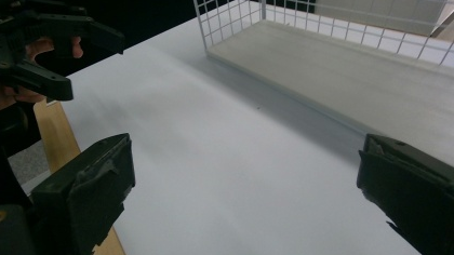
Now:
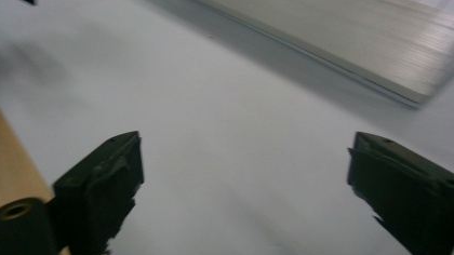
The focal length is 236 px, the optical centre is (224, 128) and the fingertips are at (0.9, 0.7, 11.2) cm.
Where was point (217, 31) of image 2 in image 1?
[264, 101]
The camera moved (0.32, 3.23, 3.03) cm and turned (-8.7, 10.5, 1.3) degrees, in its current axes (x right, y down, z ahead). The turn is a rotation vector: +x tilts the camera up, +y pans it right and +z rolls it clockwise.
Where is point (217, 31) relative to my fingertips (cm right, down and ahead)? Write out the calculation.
Match in image 1: (264, 101)
Lens distortion: small
Without the rotation = (264, 101) rotated by (8.7, -10.5, -1.3) degrees = (220, 64)
Parallax in y = 64 - 31 = 33 px
Pixels from centre = 64 - 128 = -64 px
Depth = (focal length × move down - pixels from centre × move ahead) / parallax = (236 × 3.23 - (-64) × 3.03) / 33 = (762.28 - (-193.92)) / 33 = 956.2 / 33 = 29.0 cm
Right of the camera = (x - centre x) × depth / focal length = (217 - 224) × 29.0 / 236 = -0.9 cm
Down from the camera = (y - centre y) × depth / focal length = (31 - 128) × 29.0 / 236 = -11.9 cm
Offset = (right, down, depth) - fingertips = (-0.9, -11.9, 29.0) - (0.9, 0.7, 11.2) = (-1.8, -12.6, 17.8) cm
Between the fingers? no
